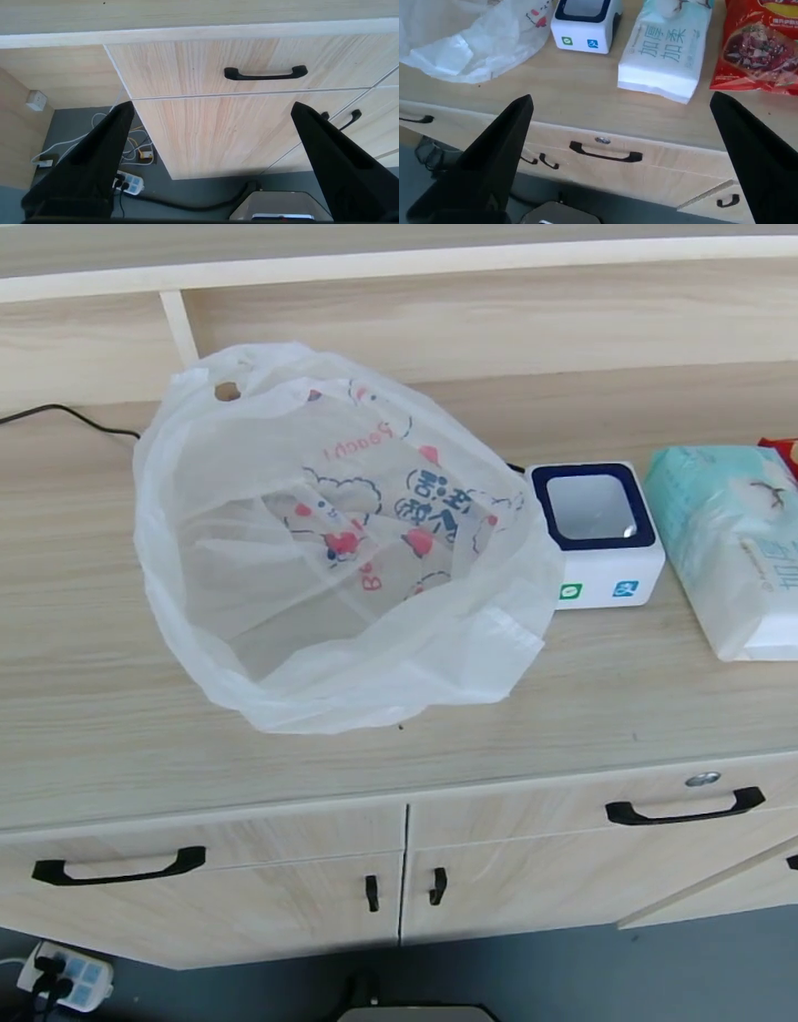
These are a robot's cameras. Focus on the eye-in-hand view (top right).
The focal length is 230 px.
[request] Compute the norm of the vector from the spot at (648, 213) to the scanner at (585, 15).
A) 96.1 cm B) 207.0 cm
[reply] A)
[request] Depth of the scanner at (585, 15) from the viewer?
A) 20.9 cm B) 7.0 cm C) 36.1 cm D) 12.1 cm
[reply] C)
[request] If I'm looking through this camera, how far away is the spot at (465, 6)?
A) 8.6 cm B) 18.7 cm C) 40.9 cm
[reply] C)
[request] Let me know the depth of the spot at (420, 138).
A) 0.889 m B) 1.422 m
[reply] B)
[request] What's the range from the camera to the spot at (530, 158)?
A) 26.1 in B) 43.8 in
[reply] A)
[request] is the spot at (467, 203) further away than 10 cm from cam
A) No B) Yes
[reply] A)
